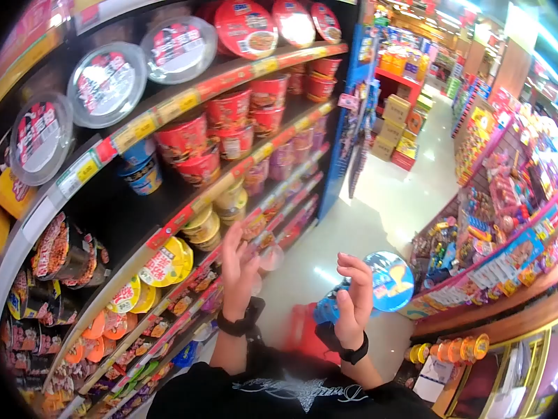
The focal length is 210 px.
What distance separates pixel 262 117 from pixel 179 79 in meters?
0.325

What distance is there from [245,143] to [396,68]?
2073 mm

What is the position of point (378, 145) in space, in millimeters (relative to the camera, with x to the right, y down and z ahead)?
(1133, -725, 2173)

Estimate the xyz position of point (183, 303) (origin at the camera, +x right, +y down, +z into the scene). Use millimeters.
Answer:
(-405, 398, 779)

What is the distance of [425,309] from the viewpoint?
40.47 inches

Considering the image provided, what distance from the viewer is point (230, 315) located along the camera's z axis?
308 mm

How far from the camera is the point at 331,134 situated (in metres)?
1.058

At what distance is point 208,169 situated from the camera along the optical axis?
0.513 metres

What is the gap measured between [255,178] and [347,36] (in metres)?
0.692

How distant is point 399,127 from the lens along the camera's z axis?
6.069 ft

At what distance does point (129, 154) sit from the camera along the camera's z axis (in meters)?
0.425

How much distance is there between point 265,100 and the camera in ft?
1.723

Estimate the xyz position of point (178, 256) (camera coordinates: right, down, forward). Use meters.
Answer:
(-0.258, 0.121, 0.496)

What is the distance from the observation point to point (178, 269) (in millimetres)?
489

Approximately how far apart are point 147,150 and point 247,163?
0.975 feet

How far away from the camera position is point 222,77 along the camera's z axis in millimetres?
373

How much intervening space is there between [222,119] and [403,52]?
2321 mm
